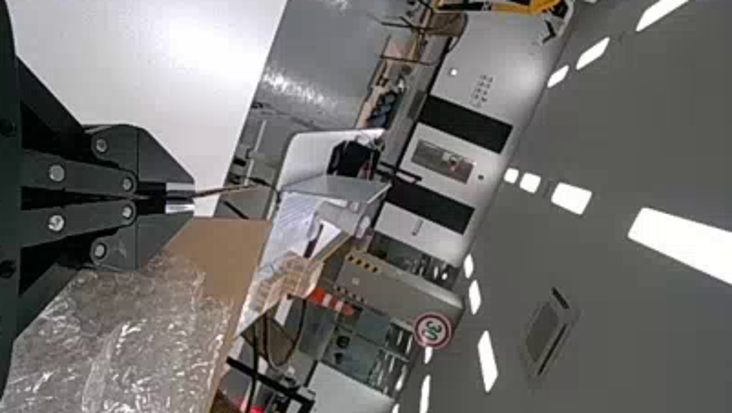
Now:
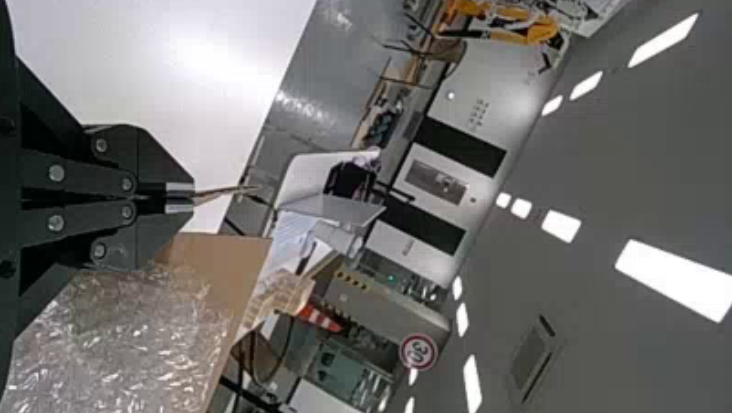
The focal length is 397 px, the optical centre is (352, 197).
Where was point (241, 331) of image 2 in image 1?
[250, 317]
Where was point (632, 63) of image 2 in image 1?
[640, 26]
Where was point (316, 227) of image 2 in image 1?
[322, 208]
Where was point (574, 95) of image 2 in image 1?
[580, 64]
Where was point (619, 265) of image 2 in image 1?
[632, 234]
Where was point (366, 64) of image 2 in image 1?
[365, 43]
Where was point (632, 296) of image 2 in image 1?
[646, 265]
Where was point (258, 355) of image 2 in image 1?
[272, 340]
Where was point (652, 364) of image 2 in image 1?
[669, 331]
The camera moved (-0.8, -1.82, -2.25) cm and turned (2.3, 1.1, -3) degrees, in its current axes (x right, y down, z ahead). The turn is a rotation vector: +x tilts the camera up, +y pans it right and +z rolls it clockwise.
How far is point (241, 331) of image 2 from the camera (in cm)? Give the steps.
Same point in image 1: (250, 317)
Lens distortion: small
Without the rotation = (250, 317) rotated by (-2.3, -1.1, 3) degrees = (234, 329)
Shift in x = 234 − 241 = -7 px, too small to triangulate
Estimated depth ≈ 120.5 cm
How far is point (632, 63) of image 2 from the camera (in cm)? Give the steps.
Same point in image 1: (640, 26)
Lens distortion: small
Without the rotation = (640, 26) rotated by (-2.3, -1.1, 3) degrees = (632, 61)
Shift in y = 61 − 63 = -2 px, too small to triangulate
Estimated depth ≈ 533.2 cm
